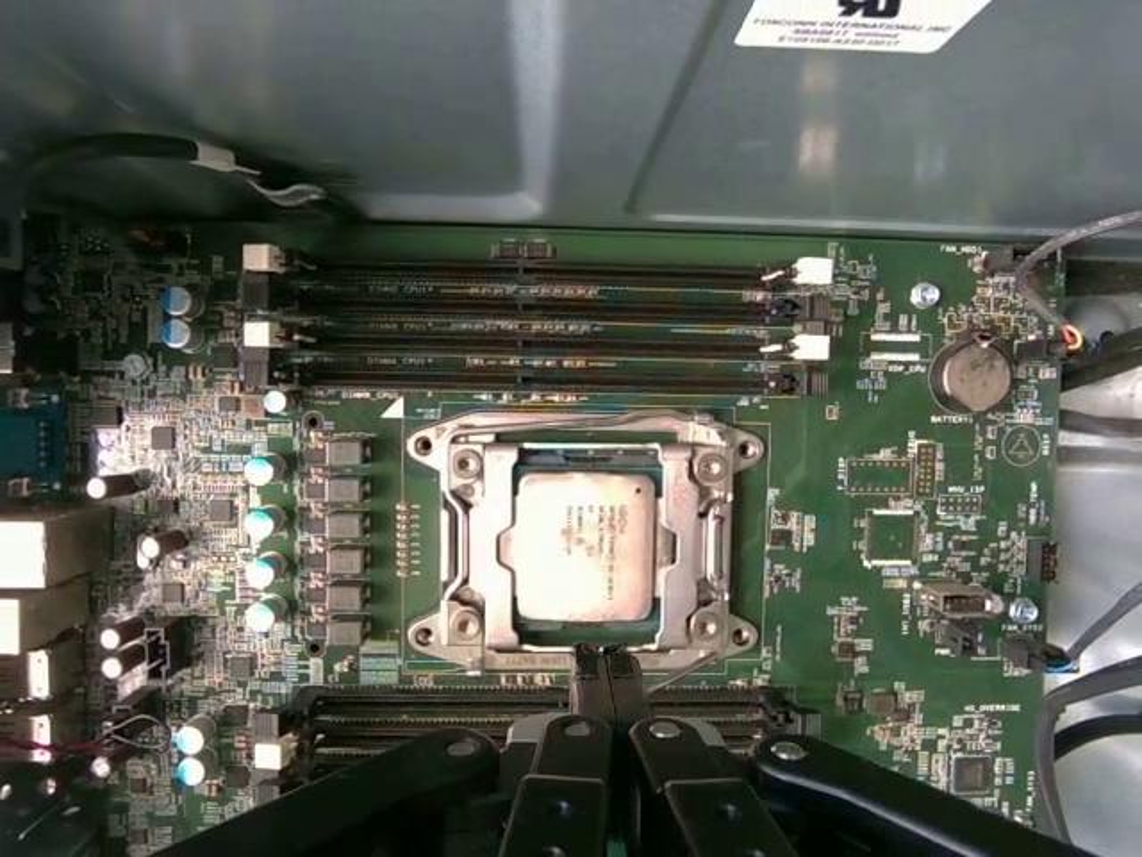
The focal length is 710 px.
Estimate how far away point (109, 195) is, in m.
0.175
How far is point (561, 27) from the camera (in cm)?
10.1
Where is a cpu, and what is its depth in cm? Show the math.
Pixel: (589, 545)
Edge pixels: (500, 547), (653, 547)
Apparent size = 653 - 500 = 153 px
Real size ≈ 4.4 cm
Depth = focal length · real size / apparent size = 710 · 4.4 / 153 = 20.4 cm
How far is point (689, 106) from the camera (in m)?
0.126
